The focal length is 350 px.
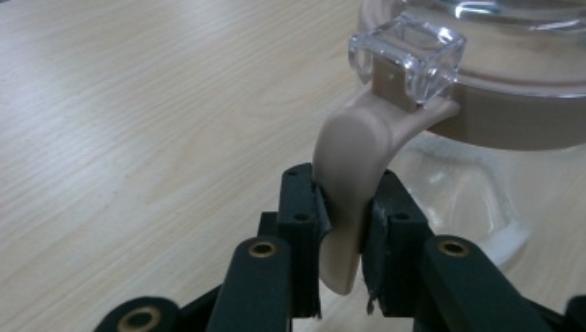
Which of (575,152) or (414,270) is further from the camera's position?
(575,152)

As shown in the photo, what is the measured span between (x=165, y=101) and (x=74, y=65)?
95 millimetres

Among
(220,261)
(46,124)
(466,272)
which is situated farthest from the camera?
(46,124)

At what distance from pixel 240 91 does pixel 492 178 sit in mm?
158

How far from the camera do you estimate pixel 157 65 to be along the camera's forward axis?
0.262 meters

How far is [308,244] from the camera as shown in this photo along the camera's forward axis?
0.073 metres

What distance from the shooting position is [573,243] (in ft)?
0.477

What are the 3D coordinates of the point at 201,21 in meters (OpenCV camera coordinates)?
(-0.078, -0.124, 0.306)

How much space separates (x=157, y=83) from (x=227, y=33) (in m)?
0.078

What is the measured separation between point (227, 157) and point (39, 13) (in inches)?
10.87

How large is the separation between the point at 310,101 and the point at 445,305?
7.02 inches

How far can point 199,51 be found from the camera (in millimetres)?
273

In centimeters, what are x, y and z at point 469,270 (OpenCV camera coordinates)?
(3.1, 1.9, 6.1)

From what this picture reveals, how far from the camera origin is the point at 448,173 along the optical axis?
0.172 m

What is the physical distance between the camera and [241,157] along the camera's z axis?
0.639 ft

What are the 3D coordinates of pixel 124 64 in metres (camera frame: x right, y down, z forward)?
(-0.125, -0.076, 0.267)

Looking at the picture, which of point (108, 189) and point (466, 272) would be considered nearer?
point (466, 272)

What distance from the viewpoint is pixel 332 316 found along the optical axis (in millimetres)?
135

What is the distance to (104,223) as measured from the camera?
0.561 feet

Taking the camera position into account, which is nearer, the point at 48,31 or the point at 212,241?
the point at 212,241

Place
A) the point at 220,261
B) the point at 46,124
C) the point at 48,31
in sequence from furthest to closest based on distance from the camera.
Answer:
the point at 48,31
the point at 46,124
the point at 220,261

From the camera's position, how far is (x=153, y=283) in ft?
0.489

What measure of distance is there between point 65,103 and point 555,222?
289mm
